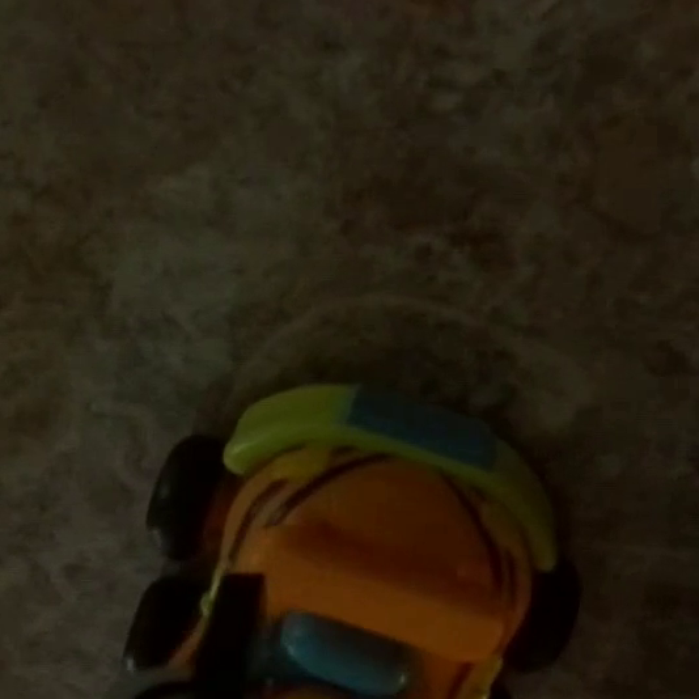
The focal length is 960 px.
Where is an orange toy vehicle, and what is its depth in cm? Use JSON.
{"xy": [375, 508], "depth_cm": 17.8}
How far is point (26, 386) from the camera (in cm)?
23.0
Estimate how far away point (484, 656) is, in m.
0.18
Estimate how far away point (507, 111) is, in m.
0.19
